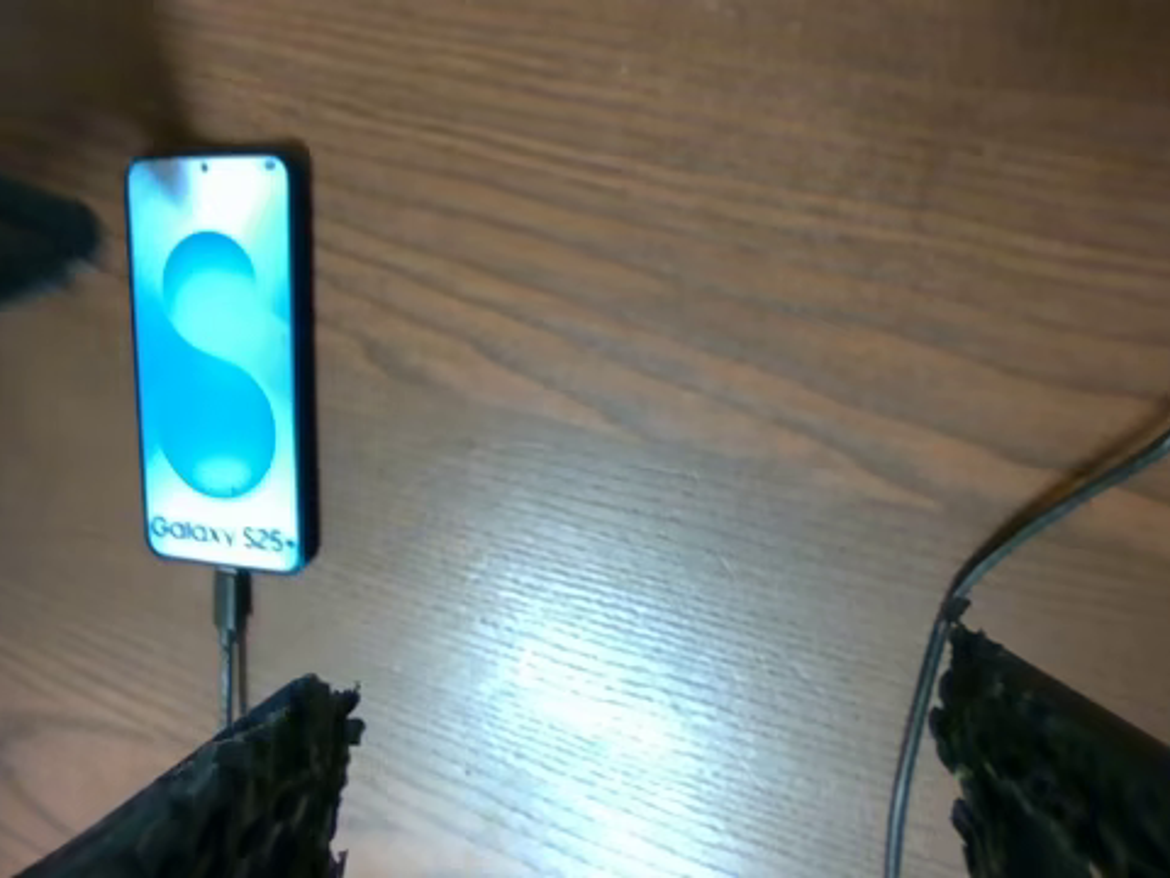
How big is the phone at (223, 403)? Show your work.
Physical size ≈ 15.6 cm
Opposite edges: (217, 152), (227, 564)
Size in the image = √((227 − 217)² + (564 − 152)²) = 412 px
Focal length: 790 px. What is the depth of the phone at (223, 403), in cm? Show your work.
Depth = focal length × physical size / size in the image = 790 × 15.6 / 412 = 29.9 cm
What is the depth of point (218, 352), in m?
0.295
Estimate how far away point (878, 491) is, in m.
0.256
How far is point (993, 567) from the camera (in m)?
0.251
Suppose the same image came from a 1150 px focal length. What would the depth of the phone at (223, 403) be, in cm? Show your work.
Depth = focal length × physical size / size in the image = 1150 × 15.6 / 412 = 43.5 cm
